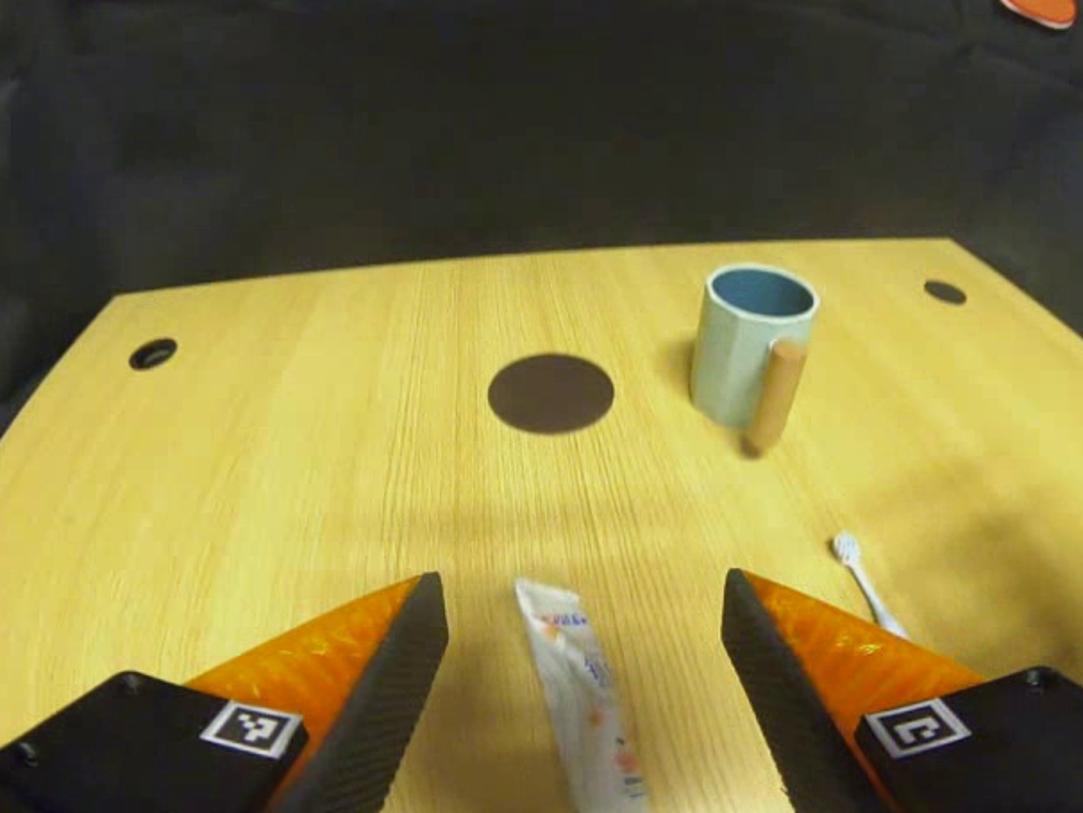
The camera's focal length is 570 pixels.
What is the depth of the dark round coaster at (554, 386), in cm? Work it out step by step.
Actual size ~ 7.4 cm
Edge pixels: (488, 393), (612, 393)
Size in the image = 612 - 488 = 124 px
Distance from the camera = focal length * actual size / size in the image = 570 * 7.4 / 124 = 34.0 cm
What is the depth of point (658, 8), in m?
0.360
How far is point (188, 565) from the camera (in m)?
0.214
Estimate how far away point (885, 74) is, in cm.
42.0
